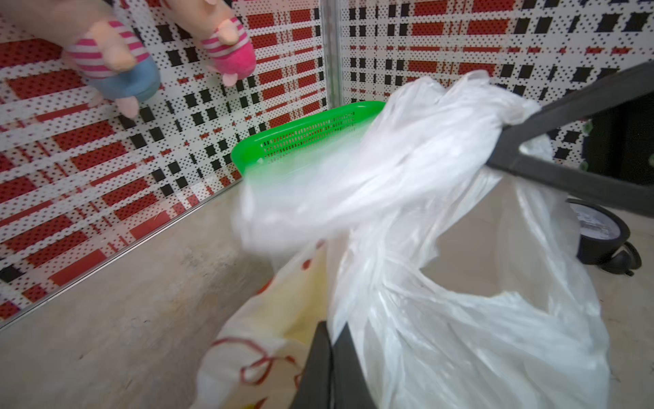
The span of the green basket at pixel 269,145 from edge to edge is 58mm.
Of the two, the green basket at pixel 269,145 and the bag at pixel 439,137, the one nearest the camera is the bag.
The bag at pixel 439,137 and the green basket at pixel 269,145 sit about 433mm from each other.
